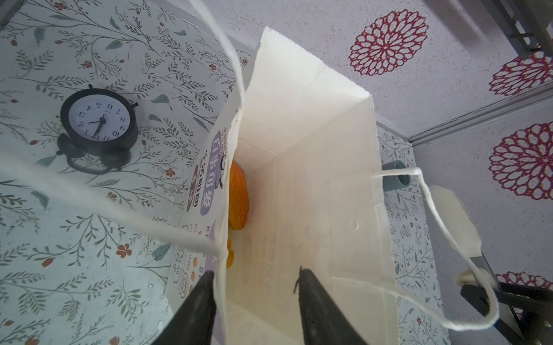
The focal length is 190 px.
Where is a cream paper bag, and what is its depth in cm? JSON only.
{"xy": [314, 113], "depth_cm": 20.1}
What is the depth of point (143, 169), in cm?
31.9
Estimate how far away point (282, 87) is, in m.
0.175
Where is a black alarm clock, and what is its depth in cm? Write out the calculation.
Position in the image: (96, 114)
Endpoints: (84, 171), (109, 90)
Apparent size = sqrt((109 - 84)^2 + (171 - 90)^2) = 85 px
Physical size ≈ 11.9 cm
Depth = focal length * physical size / apparent size = 190 * 11.9 / 85 = 26.6 cm
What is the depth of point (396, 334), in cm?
12.3
